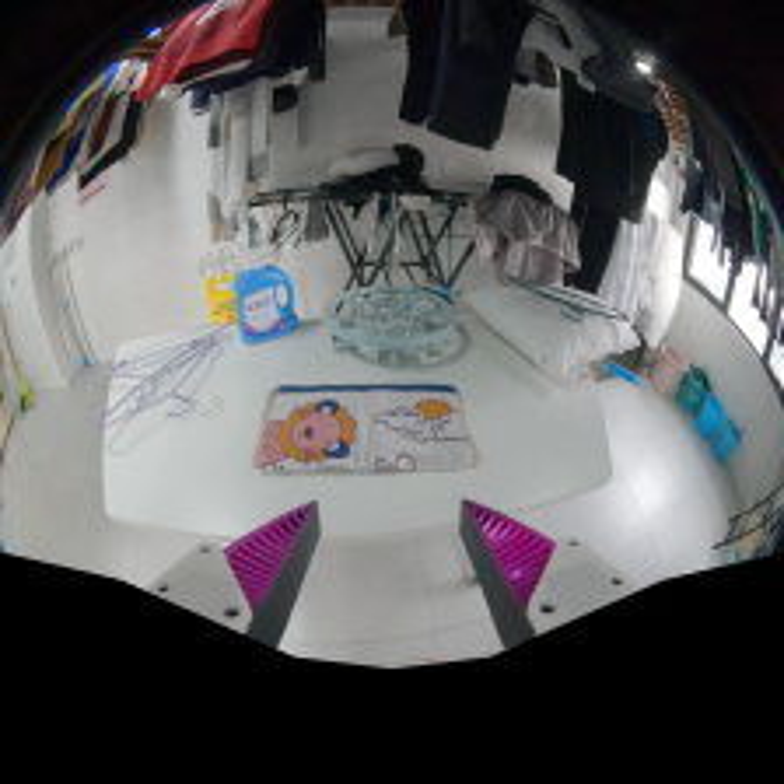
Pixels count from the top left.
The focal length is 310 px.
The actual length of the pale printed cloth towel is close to 13.6 inches.
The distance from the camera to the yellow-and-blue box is 58.6 inches.
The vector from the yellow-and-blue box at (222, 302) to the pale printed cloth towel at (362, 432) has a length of 57.7 inches.
